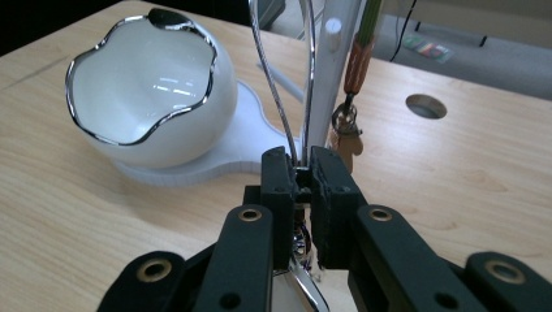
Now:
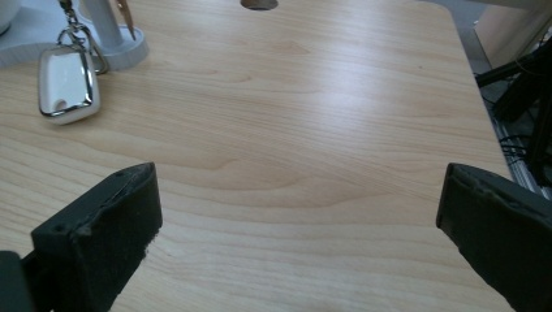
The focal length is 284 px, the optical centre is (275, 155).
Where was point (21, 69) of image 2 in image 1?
[226, 185]
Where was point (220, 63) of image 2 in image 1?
[416, 197]
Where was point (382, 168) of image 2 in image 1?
out of view
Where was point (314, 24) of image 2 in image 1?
[497, 144]
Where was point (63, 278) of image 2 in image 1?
on the gripper
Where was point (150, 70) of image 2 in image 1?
hidden
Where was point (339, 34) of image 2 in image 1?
[530, 163]
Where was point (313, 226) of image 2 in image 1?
out of view
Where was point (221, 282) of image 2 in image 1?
out of view
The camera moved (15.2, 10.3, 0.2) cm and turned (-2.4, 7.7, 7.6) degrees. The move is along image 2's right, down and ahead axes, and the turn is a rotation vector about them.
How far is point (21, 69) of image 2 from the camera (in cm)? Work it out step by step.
Same point in image 1: (226, 185)
Lens distortion: small
With the camera's turn undone = (226, 185) rotated by (2.4, -7.7, -7.6) degrees = (190, 183)
Disparity in x = 190 - 21 = 169 px
Pixels from centre = 190 - 275 = -85 px
Depth = (focal length × move right - pixels from centre × move ahead) / disparity = (284 × 15.2 - (-85) × 0.2) / 169 = (4316.8 - (-17)) / 169 = 4333.8 / 169 = 25.6 cm
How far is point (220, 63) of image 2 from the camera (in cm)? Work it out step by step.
Same point in image 1: (416, 197)
Lens distortion: small
With the camera's turn undone = (416, 197) rotated by (2.4, -7.7, -7.6) degrees = (374, 168)
Disparity in x = 374 - 220 = 154 px
Pixels from centre = 374 - 275 = 99 px
Depth = (focal length × move right - pixels from centre × move ahead) / disparity = (284 × 15.2 - 99 × 0.2) / 154 = (4316.8 - 19.8) / 154 = 4297 / 154 = 27.9 cm
